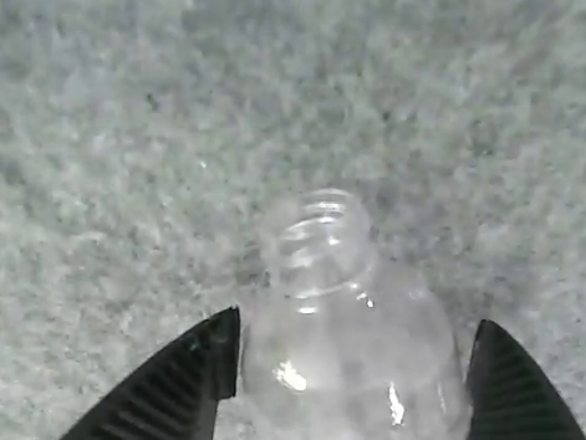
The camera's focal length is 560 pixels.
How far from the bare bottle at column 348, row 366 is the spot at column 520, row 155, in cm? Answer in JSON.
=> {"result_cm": 5.7}
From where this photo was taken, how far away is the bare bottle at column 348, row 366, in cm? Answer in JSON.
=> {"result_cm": 12.4}
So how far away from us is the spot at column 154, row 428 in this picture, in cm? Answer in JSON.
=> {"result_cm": 9.4}
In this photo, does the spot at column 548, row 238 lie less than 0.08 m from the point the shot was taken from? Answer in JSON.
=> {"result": false}
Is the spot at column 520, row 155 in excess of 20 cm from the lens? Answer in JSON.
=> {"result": false}
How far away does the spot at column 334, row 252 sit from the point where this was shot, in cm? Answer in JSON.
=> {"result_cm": 11.5}
